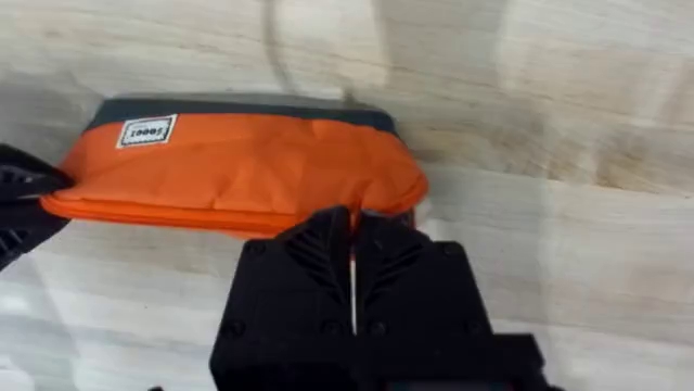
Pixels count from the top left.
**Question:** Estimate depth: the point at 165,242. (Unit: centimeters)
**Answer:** 34.1 cm

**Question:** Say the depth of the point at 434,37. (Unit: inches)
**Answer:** 9.6 in

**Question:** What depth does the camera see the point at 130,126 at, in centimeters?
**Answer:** 25.3 cm

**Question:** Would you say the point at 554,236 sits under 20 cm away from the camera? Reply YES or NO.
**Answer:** NO

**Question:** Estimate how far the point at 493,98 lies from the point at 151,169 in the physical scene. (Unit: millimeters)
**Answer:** 217 mm

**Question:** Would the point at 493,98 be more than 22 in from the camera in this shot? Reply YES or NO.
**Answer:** NO

